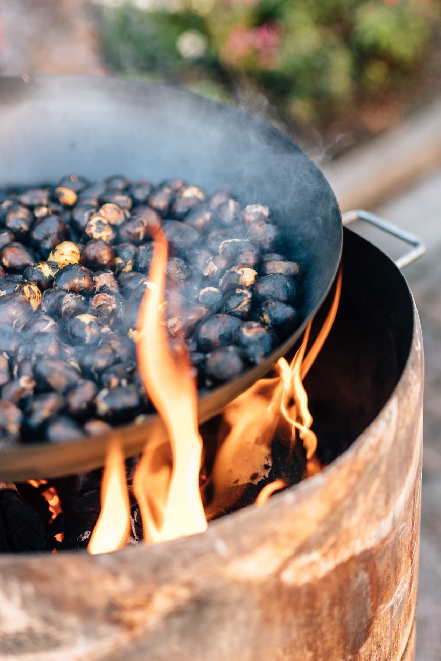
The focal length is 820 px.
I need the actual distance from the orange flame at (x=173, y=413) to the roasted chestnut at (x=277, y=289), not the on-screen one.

5.3 inches

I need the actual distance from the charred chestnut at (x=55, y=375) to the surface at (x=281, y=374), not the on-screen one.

7.1 inches

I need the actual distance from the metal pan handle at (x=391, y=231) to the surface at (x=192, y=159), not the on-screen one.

7.0 inches

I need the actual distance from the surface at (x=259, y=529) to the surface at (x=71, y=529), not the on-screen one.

9.1 inches

